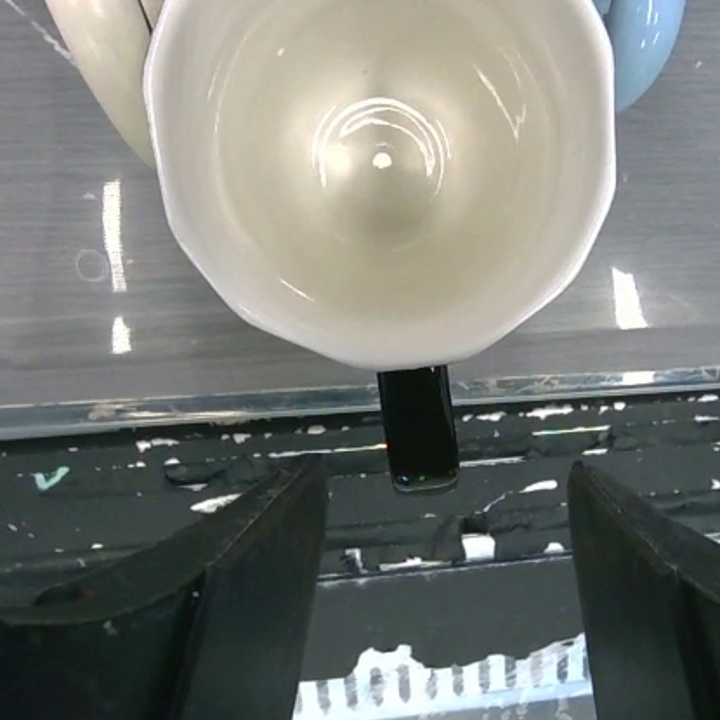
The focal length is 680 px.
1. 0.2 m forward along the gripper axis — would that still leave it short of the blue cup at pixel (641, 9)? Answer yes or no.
no
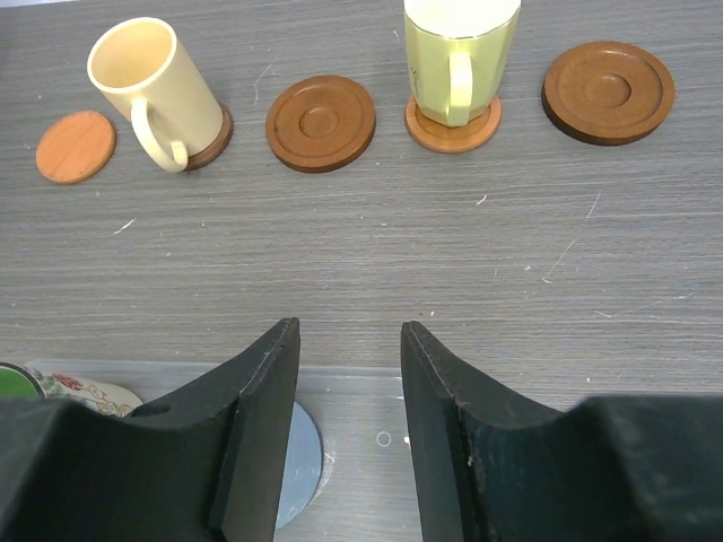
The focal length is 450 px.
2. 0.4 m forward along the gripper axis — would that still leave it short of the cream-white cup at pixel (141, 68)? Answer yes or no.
no
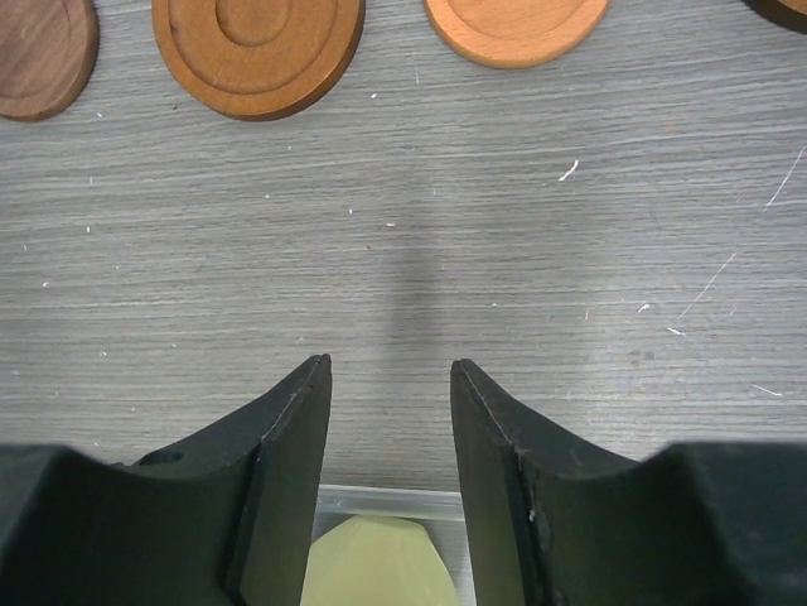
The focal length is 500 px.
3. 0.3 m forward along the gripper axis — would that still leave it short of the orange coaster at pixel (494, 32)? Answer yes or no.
no
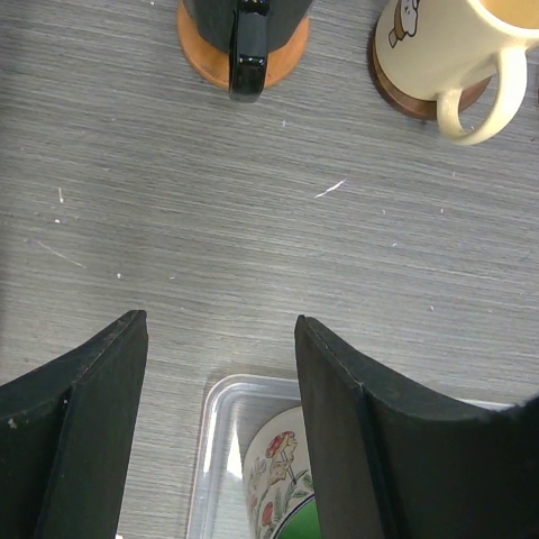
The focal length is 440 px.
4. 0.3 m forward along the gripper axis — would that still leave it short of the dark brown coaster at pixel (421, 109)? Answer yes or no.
no
